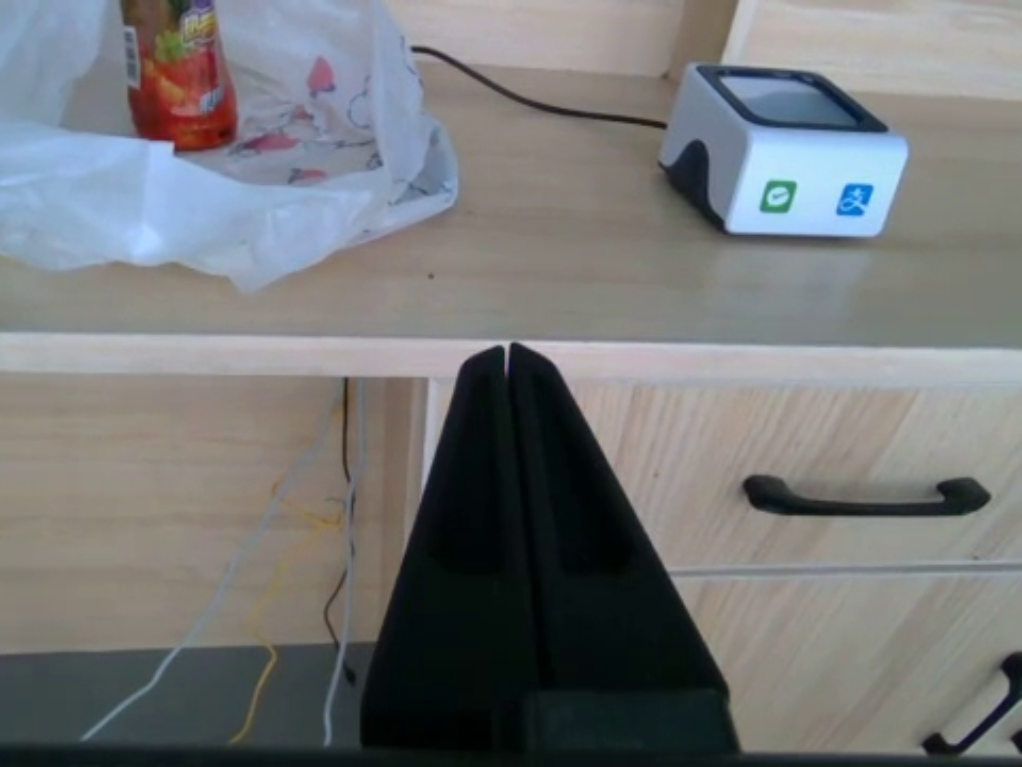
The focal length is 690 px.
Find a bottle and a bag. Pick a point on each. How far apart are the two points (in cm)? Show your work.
Bottle: pixel (182, 88), depth ~ 40.2 cm
Bag: pixel (322, 150), depth ~ 43.7 cm
Offset in the image plane ~ 8.0 cm
Depth offset = 43.7 - 40.2 = 3.5 cm
Total distance = sqrt(offset in the image plane**2 + depth offset**2) = sqrt(8.0**2 + 3.5**2) = 8.7 cm
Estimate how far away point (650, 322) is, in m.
0.293
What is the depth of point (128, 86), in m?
0.417
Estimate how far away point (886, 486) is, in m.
0.341
